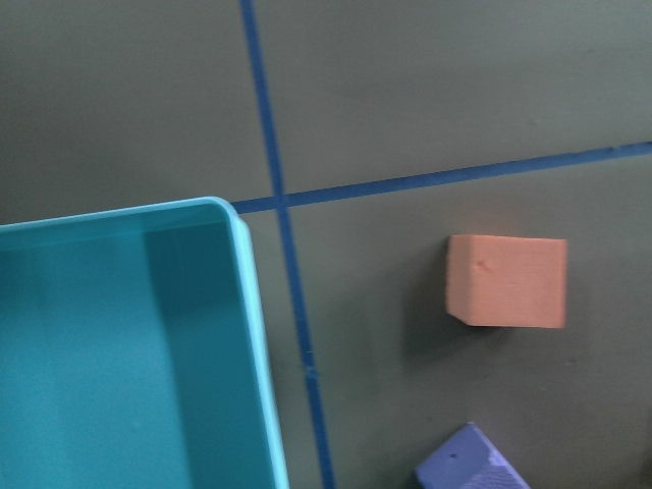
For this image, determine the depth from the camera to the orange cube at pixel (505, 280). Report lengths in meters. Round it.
Looks like 0.31 m.

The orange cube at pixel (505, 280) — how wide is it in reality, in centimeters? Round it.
About 8 cm, judging by the image.

